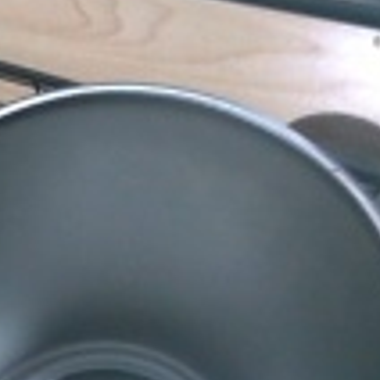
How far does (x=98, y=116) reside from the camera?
143 mm

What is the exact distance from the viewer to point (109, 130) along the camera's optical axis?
146 mm

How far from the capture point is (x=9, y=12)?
11.87 inches

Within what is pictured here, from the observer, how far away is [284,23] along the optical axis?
0.311 metres

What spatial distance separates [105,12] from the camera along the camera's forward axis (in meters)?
0.307

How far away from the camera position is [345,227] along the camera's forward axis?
0.134m

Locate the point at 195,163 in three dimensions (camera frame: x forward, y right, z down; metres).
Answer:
(0.148, 0.000, -0.005)

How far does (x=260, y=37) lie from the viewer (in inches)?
12.03

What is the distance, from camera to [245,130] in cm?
13.9

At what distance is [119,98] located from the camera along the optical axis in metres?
0.141
